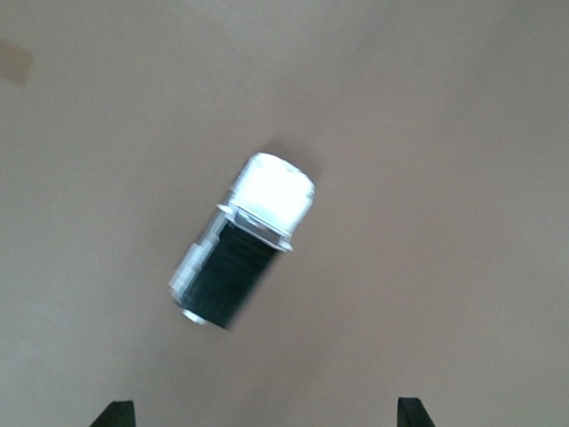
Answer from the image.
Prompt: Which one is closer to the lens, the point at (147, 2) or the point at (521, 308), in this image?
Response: The point at (147, 2)

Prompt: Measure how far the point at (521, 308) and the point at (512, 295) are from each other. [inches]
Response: 0.7 inches

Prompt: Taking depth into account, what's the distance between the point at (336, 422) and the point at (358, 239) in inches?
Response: 7.2 inches

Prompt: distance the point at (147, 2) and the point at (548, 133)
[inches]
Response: 12.8 inches

